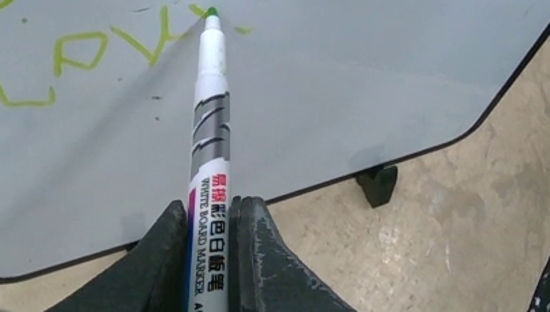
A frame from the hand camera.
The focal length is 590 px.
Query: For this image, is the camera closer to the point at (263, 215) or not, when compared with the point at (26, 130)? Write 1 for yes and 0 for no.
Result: 1
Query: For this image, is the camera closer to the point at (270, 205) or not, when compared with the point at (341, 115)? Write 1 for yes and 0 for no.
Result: 0
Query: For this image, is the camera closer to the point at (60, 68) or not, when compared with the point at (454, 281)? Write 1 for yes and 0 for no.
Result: 1
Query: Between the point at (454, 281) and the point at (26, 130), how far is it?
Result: 11.1 inches.
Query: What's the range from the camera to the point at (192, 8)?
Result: 7.1 inches.
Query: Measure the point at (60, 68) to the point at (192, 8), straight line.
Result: 1.8 inches.
